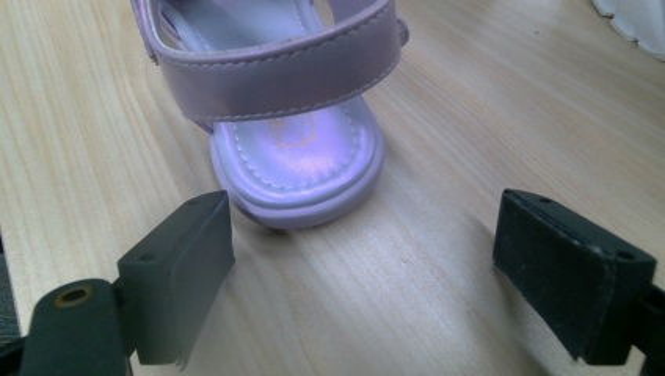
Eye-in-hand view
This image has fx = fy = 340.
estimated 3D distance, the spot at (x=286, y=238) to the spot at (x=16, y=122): 122 millimeters
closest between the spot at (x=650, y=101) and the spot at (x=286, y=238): The spot at (x=286, y=238)
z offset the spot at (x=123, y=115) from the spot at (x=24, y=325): 42 millimeters
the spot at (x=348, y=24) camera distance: 68 millimeters
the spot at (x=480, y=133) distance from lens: 125 millimeters
